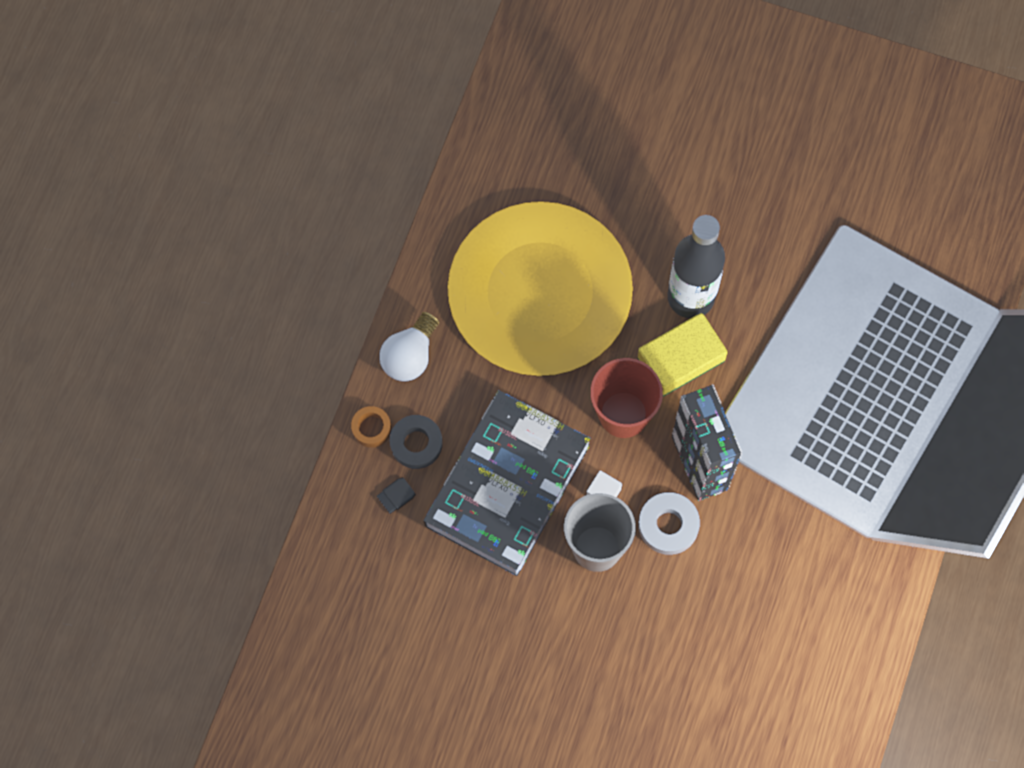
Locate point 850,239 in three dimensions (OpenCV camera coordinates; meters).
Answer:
(0.426, -0.182, 2.418)

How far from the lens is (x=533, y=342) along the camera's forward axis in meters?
2.39

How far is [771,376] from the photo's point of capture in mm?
2367

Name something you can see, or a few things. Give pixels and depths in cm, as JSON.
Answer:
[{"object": "cup", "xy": [626, 396], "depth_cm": 237.0}]

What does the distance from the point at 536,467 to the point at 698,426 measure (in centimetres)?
23.2

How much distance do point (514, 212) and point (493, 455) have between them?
0.32 metres

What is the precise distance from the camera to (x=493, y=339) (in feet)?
7.83

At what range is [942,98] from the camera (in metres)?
2.49

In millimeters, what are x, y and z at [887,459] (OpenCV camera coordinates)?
(455, 92, 2332)

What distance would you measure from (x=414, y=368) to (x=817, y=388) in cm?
49.5

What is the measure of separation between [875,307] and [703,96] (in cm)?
35.9

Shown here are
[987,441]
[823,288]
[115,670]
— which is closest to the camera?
[987,441]

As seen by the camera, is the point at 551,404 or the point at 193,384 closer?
the point at 551,404

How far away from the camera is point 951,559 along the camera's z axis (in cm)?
294.9

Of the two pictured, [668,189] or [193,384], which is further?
[193,384]

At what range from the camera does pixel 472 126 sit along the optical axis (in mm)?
2485

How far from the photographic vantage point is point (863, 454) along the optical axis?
91.96 inches

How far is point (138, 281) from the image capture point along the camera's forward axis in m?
3.10
